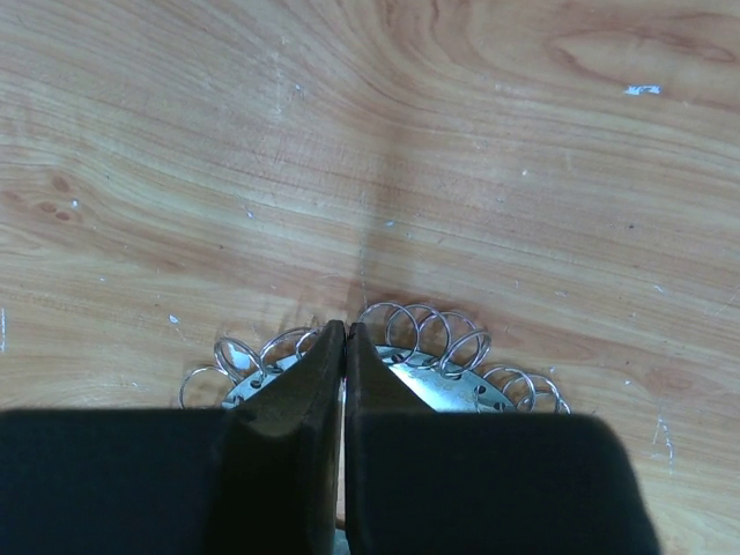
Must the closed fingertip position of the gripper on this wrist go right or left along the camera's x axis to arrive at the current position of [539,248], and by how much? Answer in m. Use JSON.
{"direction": "right", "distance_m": 0.063}

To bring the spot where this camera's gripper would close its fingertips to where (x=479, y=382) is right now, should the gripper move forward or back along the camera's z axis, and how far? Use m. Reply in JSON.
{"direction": "forward", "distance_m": 0.022}

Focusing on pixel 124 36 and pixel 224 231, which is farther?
pixel 224 231

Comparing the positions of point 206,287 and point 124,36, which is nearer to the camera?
point 124,36

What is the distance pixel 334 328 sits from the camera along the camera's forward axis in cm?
13.8

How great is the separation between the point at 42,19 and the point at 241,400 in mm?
141

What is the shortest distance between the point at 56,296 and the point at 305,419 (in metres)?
0.143

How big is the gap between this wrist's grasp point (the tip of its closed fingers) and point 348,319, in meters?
0.015

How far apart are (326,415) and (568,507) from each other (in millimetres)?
53

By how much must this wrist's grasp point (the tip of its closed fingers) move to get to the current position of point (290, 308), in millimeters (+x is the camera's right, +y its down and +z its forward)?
(-21, -7, 14)

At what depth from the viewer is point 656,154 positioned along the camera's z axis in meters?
0.132

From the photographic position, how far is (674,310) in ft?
0.509

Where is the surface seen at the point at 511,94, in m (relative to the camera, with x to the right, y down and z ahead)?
(0.041, -0.051, 0.127)

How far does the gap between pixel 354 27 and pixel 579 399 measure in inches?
6.09

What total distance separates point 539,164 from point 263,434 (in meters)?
0.122

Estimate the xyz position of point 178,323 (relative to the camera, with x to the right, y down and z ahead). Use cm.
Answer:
(-7.1, 1.8, 16.9)

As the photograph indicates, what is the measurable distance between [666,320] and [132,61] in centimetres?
19.2

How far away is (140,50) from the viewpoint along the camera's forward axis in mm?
126

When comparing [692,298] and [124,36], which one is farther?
[692,298]

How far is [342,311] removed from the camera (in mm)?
163

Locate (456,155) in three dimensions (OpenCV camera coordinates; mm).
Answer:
(27, -36, 135)

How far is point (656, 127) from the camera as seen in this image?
128 mm

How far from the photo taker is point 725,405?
0.173m

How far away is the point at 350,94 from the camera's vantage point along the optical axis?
12.9 cm

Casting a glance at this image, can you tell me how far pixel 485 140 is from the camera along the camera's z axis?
5.23 inches
